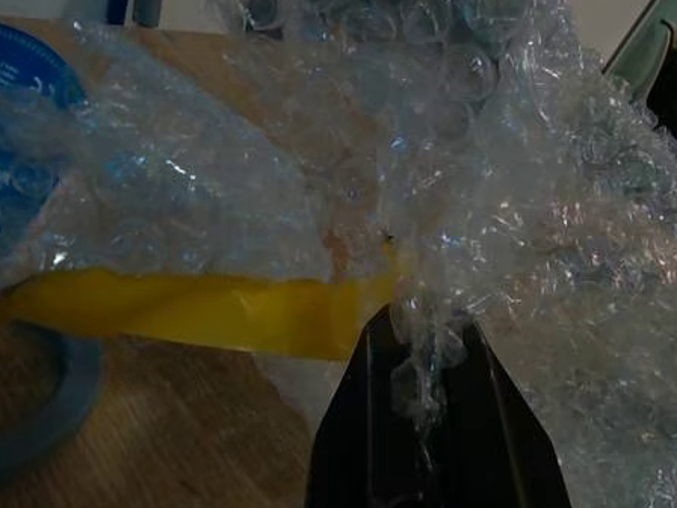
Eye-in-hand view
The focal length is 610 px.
Of the surface at (126,378) and the surface at (513,389), the one sitting further away is the surface at (126,378).
Between the surface at (496,266) and the surface at (646,353), the distance is 1.8 inches.
The camera sees the surface at (646,353) at a depth of 5.0 inches.
In this image, the depth of the surface at (331,94) is roughly 4.7 inches.
Measured from the camera, the surface at (496,266) is 4.2 inches away.
